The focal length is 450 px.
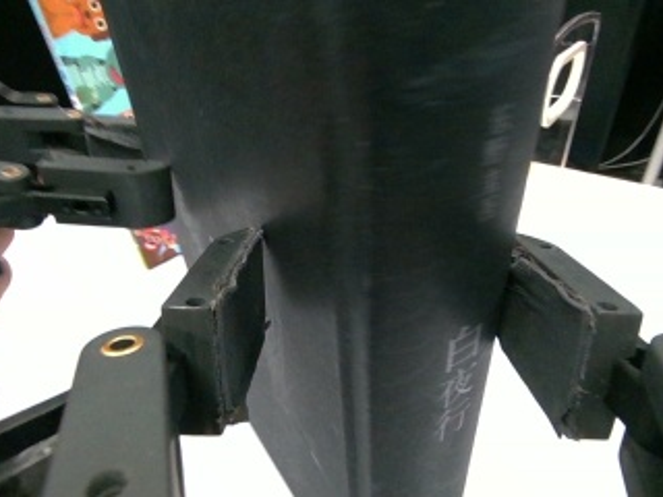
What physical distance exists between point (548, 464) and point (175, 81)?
212 millimetres

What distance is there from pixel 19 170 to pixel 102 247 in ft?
0.774

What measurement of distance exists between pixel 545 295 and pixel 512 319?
13 mm

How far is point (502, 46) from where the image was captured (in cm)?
6.4

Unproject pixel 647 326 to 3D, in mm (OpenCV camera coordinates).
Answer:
(184, 45, 256)

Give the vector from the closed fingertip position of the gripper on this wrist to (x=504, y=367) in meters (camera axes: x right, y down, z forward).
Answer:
(0.083, 0.058, 0.130)

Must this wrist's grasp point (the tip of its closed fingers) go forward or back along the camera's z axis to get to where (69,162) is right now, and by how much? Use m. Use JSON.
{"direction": "forward", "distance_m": 0.041}

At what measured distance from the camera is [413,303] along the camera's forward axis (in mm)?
76

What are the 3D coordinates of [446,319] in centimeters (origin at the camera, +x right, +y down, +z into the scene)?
(2.0, 1.3, 7.9)

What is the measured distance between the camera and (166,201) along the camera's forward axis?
164mm

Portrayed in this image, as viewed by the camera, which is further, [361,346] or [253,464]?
[253,464]

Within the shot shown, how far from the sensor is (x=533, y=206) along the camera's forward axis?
37.4cm

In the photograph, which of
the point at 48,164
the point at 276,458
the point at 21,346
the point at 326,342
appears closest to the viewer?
the point at 326,342

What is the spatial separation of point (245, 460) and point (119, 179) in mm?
138

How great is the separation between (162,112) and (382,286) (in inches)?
4.00

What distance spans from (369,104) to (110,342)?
54 millimetres

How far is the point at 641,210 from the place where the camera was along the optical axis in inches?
14.16

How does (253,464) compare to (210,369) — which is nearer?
(210,369)

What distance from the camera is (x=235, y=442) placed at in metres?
0.218

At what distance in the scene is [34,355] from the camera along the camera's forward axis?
0.274 meters

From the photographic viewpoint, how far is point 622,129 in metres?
1.564

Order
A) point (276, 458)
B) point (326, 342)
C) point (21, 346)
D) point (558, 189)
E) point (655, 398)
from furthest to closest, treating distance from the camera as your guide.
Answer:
point (558, 189), point (21, 346), point (276, 458), point (326, 342), point (655, 398)

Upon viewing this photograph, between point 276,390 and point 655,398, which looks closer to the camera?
point 655,398

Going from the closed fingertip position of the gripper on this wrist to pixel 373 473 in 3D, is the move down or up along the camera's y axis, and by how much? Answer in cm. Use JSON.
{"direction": "down", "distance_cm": 4.2}

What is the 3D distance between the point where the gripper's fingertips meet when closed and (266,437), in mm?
124

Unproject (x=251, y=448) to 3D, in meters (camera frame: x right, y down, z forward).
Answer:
(-0.038, 0.095, 0.214)

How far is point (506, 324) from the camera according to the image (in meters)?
0.092
